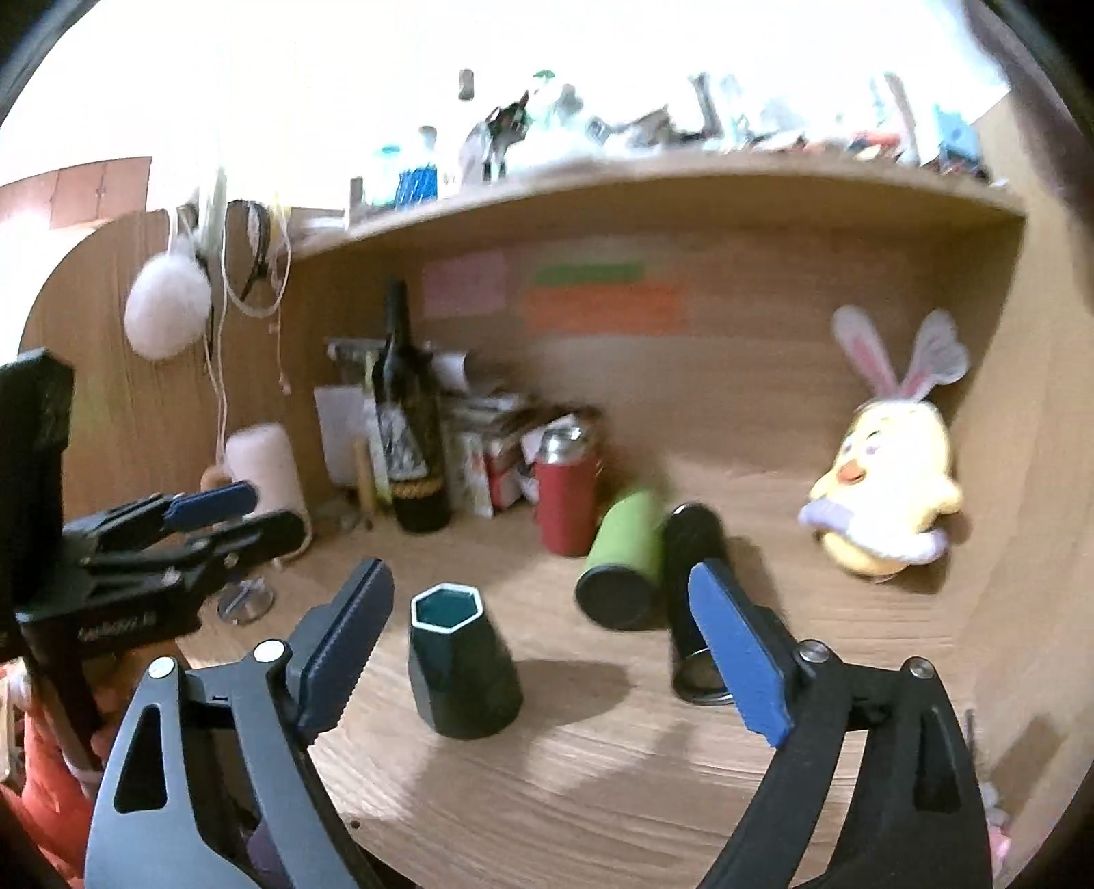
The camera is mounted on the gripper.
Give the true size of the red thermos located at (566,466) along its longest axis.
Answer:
0.133 m
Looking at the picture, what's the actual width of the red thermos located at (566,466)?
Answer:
0.057 m
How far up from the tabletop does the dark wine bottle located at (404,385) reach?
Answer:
0.253 m
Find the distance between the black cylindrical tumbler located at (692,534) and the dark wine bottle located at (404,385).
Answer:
0.328 m
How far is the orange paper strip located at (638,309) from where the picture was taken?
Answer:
0.479 m
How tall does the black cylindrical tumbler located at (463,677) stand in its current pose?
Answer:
0.090 m
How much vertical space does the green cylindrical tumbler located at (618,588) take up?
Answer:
0.064 m
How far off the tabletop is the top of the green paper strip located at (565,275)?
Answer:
0.298 m
